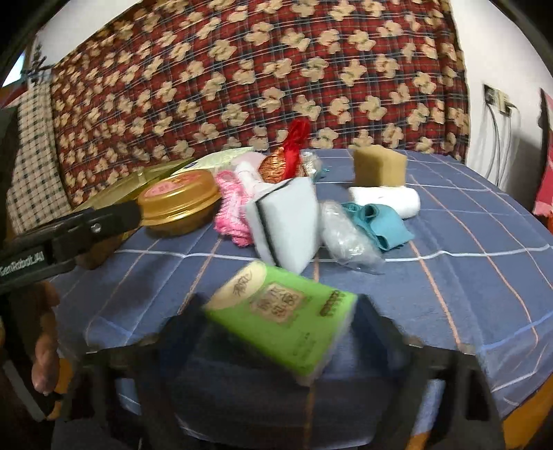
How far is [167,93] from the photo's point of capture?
0.45 metres

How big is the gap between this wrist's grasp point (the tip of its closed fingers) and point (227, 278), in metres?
0.05

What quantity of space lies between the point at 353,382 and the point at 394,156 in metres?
0.21

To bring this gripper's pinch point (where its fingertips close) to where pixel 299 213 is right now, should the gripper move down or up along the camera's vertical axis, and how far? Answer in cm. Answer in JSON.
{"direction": "up", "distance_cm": 5.3}

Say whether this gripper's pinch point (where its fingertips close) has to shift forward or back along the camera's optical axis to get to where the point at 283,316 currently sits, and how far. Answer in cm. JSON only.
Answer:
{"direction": "back", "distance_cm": 3.7}

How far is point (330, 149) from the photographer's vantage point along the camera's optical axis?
1.774ft

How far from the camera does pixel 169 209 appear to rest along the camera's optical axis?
7.52 inches

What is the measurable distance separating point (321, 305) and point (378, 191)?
14.5 cm

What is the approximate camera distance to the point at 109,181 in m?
0.68

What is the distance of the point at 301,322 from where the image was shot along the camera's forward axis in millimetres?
89

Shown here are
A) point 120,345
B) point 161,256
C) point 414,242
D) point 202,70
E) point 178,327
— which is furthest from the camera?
point 202,70

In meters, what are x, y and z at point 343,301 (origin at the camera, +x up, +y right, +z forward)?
(-0.030, 0.031, 0.096)

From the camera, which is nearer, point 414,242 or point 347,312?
point 347,312

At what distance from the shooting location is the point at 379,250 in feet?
0.46

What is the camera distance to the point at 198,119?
51.3 cm

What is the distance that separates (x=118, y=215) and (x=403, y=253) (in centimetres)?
20.8

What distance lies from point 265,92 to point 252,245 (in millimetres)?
479

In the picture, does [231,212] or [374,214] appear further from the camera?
[231,212]

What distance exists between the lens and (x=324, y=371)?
0.09 metres

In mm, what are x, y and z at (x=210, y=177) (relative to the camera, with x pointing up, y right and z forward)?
(69, -78, 226)

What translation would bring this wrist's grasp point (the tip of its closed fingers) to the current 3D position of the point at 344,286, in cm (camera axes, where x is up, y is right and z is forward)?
(0.4, 4.4, 1.0)

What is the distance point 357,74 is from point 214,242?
55.6 centimetres

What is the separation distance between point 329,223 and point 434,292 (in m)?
0.09

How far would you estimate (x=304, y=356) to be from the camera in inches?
2.98

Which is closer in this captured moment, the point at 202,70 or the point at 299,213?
the point at 299,213

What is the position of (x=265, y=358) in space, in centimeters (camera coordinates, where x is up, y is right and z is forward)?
(-5.3, -0.6, 8.3)

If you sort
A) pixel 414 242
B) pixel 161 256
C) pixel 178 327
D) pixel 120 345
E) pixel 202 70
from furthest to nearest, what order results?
pixel 202 70
pixel 161 256
pixel 414 242
pixel 120 345
pixel 178 327
